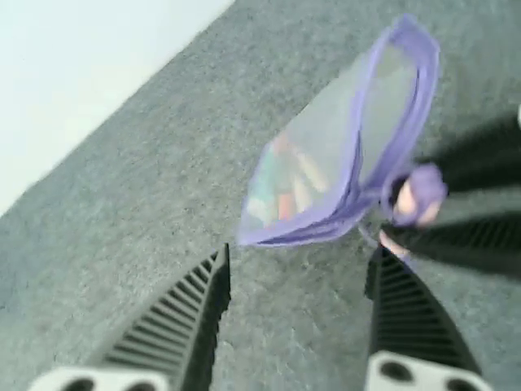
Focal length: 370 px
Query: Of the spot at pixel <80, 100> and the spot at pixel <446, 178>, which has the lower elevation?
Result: It's the spot at pixel <80, 100>.
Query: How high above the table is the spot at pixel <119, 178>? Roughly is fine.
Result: It's 0.00 m up.
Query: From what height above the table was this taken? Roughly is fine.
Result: It's 0.33 m up.
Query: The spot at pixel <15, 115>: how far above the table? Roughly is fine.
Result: Its height is 0.08 m.
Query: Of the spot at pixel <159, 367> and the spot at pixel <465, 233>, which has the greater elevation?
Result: The spot at pixel <159, 367> is higher.
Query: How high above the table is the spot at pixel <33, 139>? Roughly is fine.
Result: It's 0.05 m up.
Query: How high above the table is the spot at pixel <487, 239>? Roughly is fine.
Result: Its height is 0.19 m.
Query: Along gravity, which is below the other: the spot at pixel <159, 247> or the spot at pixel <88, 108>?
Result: It's the spot at pixel <159, 247>.
